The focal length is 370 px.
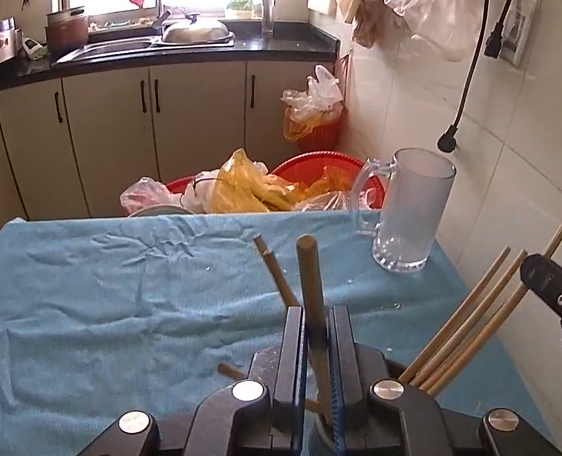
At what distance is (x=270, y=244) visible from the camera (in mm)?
509

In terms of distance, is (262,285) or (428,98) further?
(428,98)

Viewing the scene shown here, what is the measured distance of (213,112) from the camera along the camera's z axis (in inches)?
53.54

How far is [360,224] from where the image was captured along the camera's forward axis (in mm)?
494

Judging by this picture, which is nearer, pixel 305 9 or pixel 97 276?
pixel 97 276

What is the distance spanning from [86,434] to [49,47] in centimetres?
176.9

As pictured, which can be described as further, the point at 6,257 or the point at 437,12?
the point at 437,12

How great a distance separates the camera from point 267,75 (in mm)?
1300

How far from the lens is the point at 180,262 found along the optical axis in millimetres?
471

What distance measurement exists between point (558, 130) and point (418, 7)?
1.019 ft

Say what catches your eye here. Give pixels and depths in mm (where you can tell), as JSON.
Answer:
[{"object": "clear glass mug", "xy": [409, 212]}, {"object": "thicker brown chopstick", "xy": [309, 279], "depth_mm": 109}, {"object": "rumpled blue cloth", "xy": [81, 303], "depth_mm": 400}]

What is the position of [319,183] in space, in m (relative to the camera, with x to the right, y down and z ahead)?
(0.096, -0.112, 0.924)

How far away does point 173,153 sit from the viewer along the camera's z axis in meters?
1.44

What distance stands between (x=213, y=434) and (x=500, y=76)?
618 mm

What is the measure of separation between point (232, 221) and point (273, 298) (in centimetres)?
15.8

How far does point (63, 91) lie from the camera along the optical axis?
1.19 m

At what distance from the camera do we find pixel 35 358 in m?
0.33

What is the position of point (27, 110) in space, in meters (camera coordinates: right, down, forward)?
(-1.052, -0.467, 1.197)
